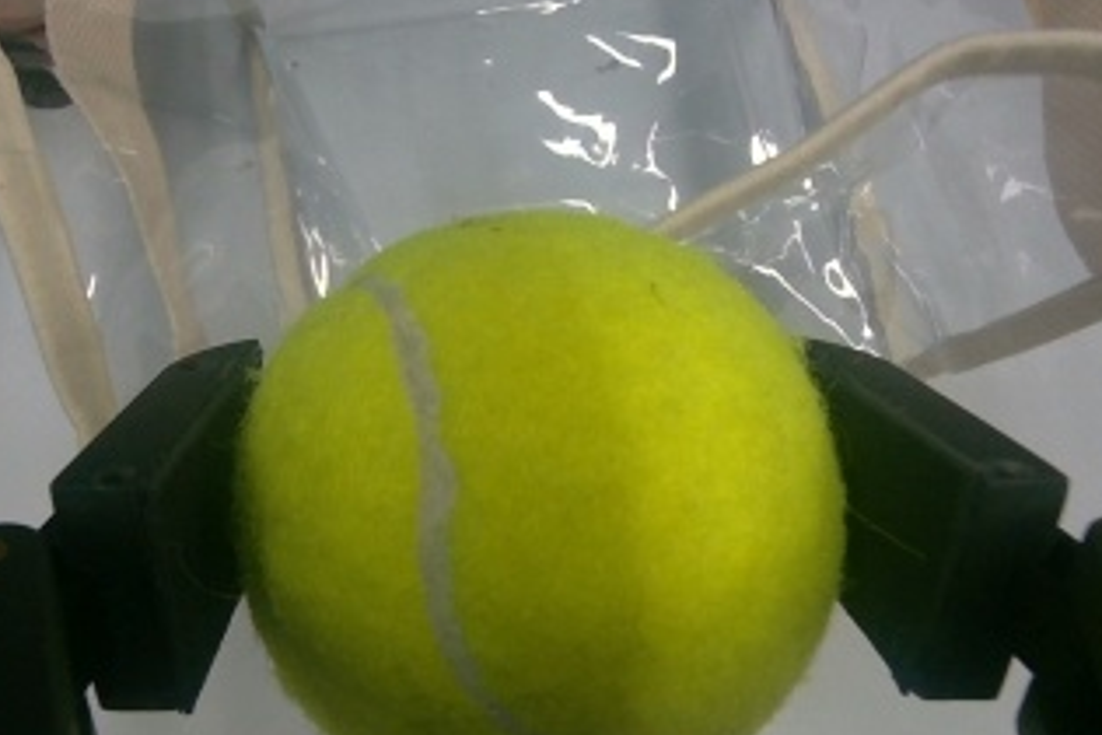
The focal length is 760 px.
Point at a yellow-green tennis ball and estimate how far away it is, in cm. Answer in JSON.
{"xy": [544, 502], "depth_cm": 6.8}
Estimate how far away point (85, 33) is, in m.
0.175
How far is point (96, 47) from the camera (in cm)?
17.8
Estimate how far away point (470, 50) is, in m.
0.344
